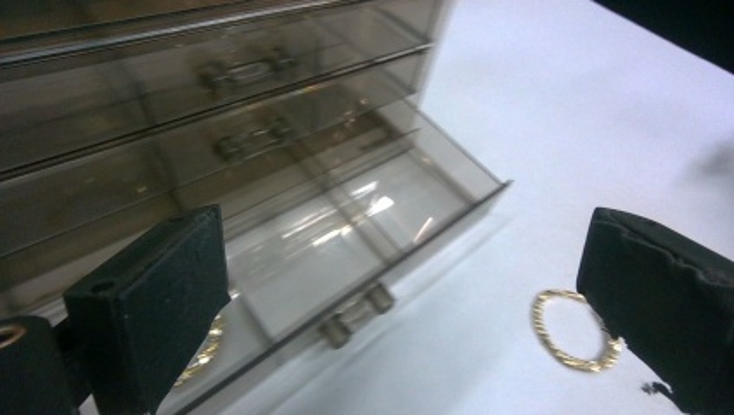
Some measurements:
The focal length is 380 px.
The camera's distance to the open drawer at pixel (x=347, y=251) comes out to 19.9 cm.
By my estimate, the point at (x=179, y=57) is 12.3 cm from the camera.
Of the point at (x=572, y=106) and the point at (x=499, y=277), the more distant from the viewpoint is the point at (x=572, y=106).
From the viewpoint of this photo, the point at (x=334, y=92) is 18.3 cm away.
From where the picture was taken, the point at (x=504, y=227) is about 23.0 cm away.
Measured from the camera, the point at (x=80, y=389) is 5.8 cm away.
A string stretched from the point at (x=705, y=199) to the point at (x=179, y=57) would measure 35.8 cm.
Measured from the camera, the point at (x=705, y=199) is 28.2 cm away.
